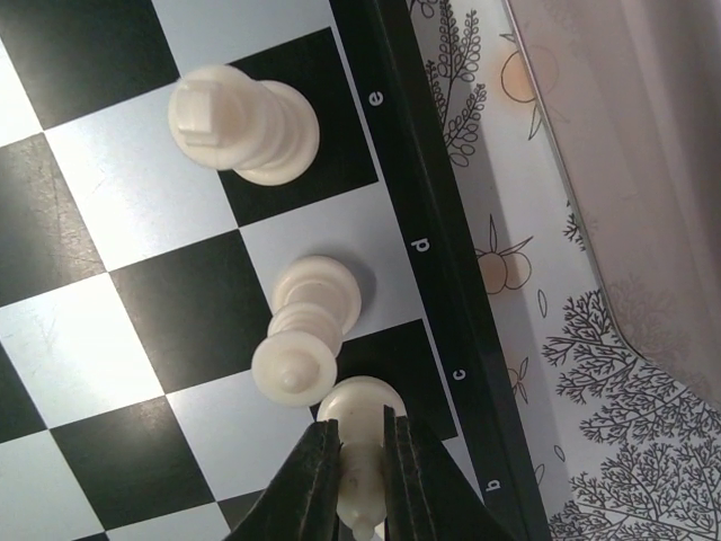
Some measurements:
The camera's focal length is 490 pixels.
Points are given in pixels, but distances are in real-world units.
Input: Could you work out the distance between pixel (373, 185) and pixel (541, 262)?
Output: 50 mm
Input: Could you work out the distance between pixel (174, 263) and pixel (282, 434)?
Output: 48 mm
Input: Could you work out the distance between pixel (49, 157) and pixel (217, 198)?
Output: 36 mm
